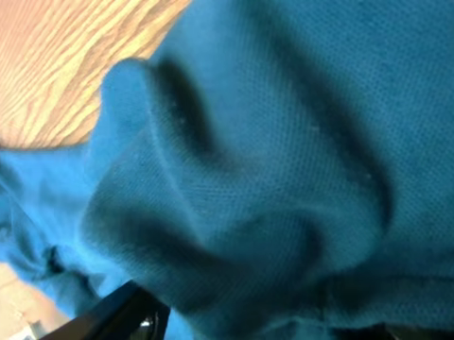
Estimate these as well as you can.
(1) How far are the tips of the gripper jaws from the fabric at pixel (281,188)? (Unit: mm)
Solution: 35 millimeters from the fingertips.
